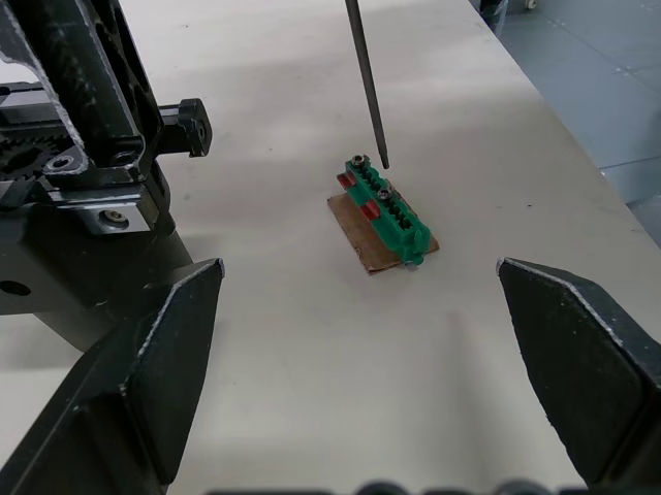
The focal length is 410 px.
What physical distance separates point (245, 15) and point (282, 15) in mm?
29

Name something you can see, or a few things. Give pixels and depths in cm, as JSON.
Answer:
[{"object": "green block", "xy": [388, 211], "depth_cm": 14.9}]

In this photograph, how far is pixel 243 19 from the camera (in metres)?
0.297

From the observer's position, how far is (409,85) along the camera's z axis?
221 mm

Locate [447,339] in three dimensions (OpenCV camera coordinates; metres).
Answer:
(0.036, 0.029, 0.123)

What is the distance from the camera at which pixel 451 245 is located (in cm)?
14.7

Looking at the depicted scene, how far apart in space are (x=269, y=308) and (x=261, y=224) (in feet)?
0.131

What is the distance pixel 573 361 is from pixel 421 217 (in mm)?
92

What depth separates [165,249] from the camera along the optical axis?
0.123 metres

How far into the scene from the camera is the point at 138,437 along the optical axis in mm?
61

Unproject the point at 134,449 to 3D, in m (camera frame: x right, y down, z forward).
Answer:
(-0.029, 0.031, 0.061)

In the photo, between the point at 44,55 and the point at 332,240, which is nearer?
the point at 44,55

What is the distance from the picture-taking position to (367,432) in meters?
0.108

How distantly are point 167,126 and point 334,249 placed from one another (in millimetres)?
71

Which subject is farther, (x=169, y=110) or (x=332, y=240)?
(x=332, y=240)

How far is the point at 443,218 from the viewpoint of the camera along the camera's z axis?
156mm

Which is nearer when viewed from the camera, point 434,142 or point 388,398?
point 388,398

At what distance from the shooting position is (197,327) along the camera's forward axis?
84 millimetres
